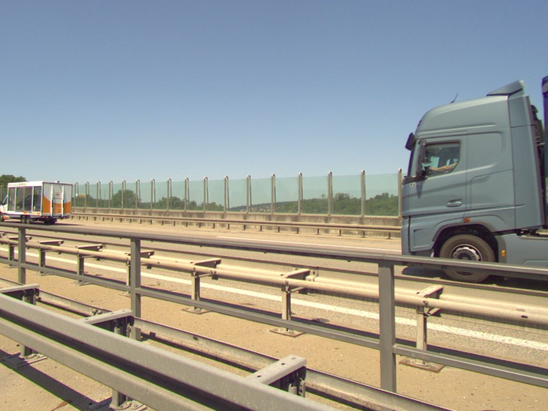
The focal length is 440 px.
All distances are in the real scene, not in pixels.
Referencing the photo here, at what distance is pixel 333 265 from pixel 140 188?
27401mm

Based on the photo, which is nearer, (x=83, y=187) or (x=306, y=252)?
(x=306, y=252)

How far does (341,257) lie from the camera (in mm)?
14368

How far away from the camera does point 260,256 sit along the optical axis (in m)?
13.6

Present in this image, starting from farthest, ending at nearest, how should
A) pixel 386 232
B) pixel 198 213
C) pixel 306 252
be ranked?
pixel 198 213
pixel 386 232
pixel 306 252

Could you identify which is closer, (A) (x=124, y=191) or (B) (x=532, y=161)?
(B) (x=532, y=161)

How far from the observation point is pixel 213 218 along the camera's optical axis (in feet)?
101

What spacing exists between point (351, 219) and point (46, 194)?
2285cm

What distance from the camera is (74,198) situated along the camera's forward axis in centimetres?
2800

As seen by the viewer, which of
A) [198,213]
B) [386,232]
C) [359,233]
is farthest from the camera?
[198,213]

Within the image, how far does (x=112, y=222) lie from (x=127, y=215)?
1368mm

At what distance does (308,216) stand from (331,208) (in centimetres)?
156

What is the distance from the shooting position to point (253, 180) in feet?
96.3

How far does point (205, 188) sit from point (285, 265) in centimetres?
2080

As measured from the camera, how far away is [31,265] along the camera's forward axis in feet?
28.9

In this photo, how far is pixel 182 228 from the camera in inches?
1226

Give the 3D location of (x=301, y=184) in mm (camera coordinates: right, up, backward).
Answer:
(1576, 1206, -26838)

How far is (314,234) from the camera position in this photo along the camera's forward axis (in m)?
25.8

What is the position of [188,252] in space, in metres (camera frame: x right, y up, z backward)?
(-2.83, -1.50, -14.13)

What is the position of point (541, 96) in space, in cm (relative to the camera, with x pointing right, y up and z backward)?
(506, 204, -903)

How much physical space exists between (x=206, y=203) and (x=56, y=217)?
10279 mm

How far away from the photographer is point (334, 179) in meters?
25.9

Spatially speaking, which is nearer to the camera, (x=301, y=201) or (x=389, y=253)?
(x=389, y=253)
